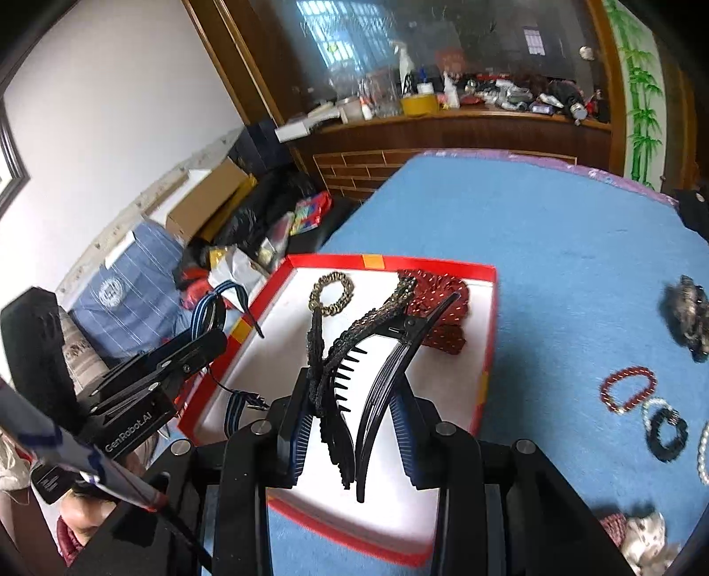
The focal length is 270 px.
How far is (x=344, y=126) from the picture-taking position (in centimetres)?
76.2

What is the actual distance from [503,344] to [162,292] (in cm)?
119.4

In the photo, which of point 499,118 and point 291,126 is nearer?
point 499,118

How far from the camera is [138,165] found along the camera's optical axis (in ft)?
2.981

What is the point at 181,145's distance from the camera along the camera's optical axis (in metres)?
1.040

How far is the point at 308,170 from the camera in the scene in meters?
1.122

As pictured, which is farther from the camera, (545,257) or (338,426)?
(545,257)

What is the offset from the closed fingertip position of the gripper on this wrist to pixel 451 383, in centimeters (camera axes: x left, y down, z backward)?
(-8.3, 2.7, -7.9)

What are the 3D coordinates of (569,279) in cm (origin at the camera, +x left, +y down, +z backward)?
(-24.3, -3.0, -22.8)

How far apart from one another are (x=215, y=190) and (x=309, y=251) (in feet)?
1.394

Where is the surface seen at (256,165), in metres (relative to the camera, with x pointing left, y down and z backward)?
(0.423, -0.636, -1.059)

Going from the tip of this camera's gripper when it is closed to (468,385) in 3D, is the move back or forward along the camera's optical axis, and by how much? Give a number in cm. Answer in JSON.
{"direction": "forward", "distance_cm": 7.2}

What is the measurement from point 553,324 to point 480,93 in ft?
2.454

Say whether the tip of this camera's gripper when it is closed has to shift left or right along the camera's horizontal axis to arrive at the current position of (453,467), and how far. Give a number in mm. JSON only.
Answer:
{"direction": "right", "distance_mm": 27}

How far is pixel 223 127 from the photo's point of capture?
3.849 ft

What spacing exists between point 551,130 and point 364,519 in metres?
0.803

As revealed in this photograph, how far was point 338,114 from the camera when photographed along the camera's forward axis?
2.523ft

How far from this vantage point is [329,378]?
111mm

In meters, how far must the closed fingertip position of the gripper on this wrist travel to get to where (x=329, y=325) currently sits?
0.162

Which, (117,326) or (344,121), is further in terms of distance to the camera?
(117,326)

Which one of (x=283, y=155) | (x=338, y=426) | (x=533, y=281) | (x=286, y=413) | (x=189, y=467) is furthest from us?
(x=283, y=155)

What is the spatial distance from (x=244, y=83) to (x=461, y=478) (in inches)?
60.29

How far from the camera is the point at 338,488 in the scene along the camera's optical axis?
17.7cm

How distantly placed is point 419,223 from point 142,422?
389 mm

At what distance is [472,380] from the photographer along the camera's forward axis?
7.95 inches

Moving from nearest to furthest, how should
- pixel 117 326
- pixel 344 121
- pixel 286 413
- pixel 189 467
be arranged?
pixel 189 467
pixel 286 413
pixel 344 121
pixel 117 326

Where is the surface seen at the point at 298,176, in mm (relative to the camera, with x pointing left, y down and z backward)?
(230, -585, -1110)
